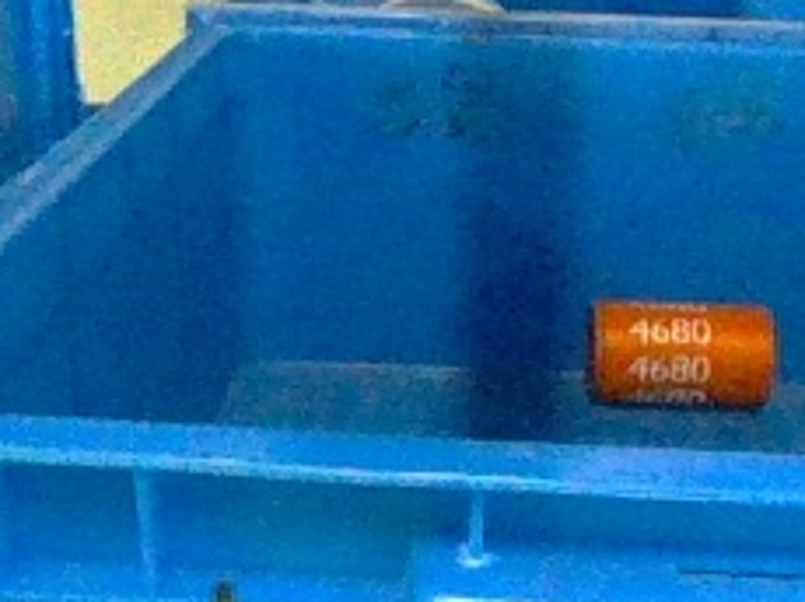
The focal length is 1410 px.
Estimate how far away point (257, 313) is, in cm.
62.7
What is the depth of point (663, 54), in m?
0.593
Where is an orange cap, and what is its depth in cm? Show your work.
Pixel: (684, 351)
Endpoints: (588, 351), (777, 359)
Size in pixels = √((777 - 588)² + (359 - 351)²) = 189 px
Physical size ≈ 8.1 cm
Depth = focal length × physical size / size in pixels = 1410 × 8.1 / 189 = 60.4 cm
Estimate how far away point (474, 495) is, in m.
0.211
